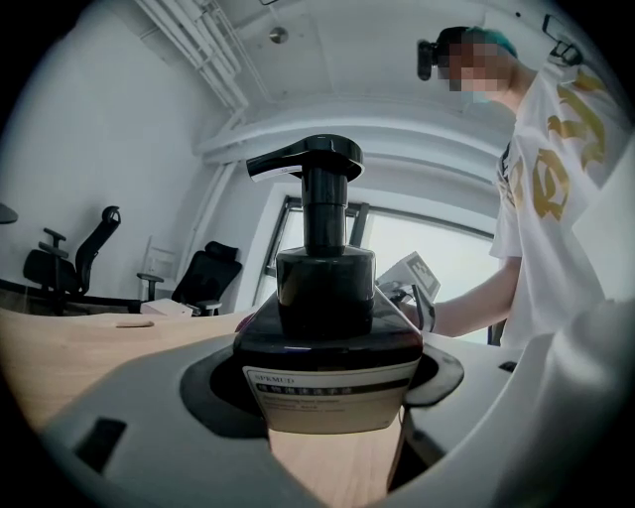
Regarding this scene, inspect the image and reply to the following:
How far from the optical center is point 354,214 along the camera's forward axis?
1.486m

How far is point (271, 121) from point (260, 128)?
0.376 feet

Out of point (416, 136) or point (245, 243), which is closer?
point (416, 136)

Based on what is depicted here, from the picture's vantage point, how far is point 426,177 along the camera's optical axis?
106.6 cm

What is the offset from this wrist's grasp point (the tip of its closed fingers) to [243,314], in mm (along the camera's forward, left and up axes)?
(477, 352, -189)

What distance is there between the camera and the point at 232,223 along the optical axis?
4.900ft

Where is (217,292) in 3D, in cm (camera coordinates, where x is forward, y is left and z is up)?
(113.7, 91.4, -29.6)

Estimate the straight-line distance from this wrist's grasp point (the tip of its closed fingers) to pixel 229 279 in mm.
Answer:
1413

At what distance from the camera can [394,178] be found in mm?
1151

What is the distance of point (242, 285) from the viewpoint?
1337 millimetres

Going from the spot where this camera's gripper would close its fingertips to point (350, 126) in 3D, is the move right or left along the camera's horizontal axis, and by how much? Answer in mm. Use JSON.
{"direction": "right", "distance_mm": 202}

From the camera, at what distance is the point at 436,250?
1280 millimetres

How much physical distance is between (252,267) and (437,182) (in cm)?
188.1

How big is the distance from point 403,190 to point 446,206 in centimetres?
41.0

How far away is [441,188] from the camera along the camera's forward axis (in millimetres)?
1020

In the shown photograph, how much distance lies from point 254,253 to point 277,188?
0.741m

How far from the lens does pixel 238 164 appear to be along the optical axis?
1.550 m

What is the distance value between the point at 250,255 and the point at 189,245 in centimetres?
77.9

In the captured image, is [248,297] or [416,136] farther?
[248,297]

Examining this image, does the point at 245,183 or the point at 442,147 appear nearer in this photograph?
the point at 442,147

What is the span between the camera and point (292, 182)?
1.394 m

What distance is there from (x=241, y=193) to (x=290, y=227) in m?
0.704

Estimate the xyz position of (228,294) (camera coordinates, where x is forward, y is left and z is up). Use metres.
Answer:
(1.331, 0.935, -0.358)

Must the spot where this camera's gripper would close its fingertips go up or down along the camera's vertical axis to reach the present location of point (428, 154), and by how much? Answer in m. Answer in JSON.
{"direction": "up", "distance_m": 0.807}

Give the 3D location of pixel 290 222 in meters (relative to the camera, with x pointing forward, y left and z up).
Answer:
(1.675, 0.378, 0.404)
